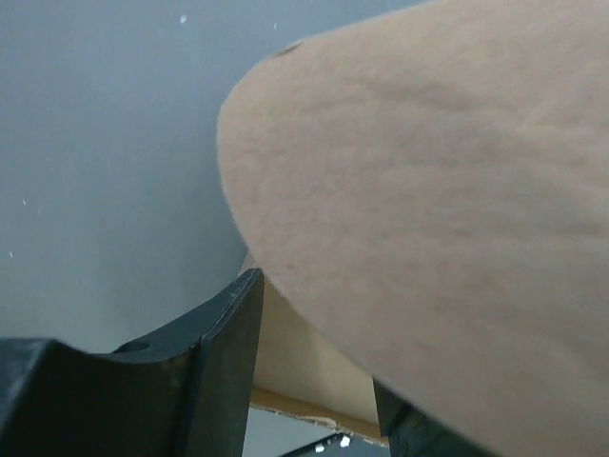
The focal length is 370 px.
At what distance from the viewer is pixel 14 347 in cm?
3.4

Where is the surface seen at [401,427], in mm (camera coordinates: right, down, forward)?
(21, 46, 86)

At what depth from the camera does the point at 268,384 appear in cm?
21.9

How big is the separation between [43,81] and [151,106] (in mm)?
59

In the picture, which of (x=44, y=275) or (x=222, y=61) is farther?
(x=222, y=61)

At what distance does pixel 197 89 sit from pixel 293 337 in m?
0.168

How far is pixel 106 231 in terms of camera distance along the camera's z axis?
210 millimetres

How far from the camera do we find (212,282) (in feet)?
0.736

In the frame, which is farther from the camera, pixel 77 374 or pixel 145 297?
pixel 145 297

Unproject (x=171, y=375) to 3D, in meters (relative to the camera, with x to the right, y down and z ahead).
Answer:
(-0.021, 0.023, 0.057)

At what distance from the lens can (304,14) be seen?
0.275m

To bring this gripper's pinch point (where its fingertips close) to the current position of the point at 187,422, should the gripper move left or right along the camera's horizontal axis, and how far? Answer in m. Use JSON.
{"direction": "left", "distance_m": 0.022}

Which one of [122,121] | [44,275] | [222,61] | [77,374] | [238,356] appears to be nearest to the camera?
[77,374]

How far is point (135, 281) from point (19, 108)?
0.383ft

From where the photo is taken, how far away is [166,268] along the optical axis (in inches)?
8.56

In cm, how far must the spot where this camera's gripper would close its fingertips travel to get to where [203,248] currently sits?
10.1

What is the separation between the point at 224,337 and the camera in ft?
0.289

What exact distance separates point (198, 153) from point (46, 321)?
125mm

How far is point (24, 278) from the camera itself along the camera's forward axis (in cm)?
19.4

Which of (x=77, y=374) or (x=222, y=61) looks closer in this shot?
(x=77, y=374)

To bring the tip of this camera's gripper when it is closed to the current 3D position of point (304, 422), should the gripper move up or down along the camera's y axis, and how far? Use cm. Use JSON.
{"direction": "down", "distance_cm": 10.0}

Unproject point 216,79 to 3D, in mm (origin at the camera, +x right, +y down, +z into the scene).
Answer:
(-62, -99, 245)

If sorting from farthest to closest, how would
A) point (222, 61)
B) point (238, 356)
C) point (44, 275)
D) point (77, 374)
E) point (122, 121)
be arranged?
1. point (222, 61)
2. point (122, 121)
3. point (44, 275)
4. point (238, 356)
5. point (77, 374)

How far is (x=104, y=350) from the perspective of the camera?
200 mm

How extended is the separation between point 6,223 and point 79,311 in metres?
0.060

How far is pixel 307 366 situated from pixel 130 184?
0.151 meters

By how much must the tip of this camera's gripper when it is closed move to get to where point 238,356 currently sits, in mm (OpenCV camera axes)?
(-21, 17, -45)
